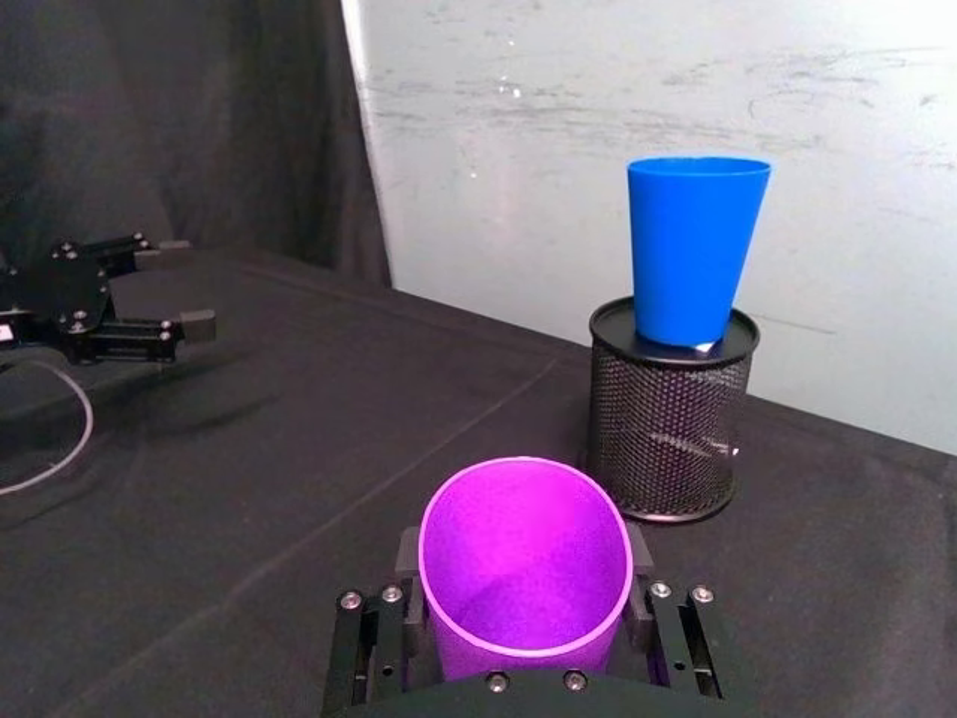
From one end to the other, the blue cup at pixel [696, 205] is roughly 9.3 cm.
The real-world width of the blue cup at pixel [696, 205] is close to 5.0 cm.
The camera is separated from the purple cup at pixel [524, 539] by 17.1 cm.
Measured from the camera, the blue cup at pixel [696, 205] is 25.0 cm away.
